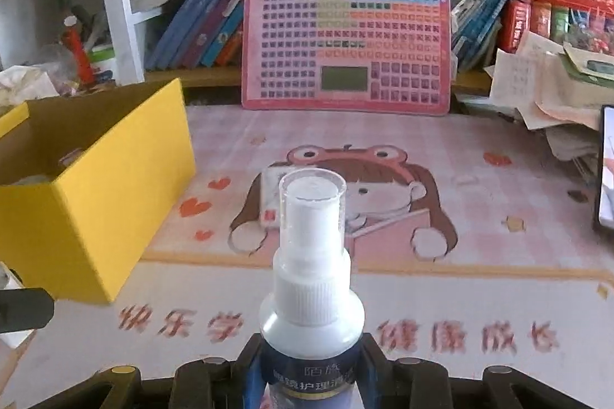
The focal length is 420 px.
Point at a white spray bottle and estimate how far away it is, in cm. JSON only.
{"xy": [311, 316], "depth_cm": 10.4}
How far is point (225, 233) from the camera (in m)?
0.38
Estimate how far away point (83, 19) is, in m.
0.70
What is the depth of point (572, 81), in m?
0.40
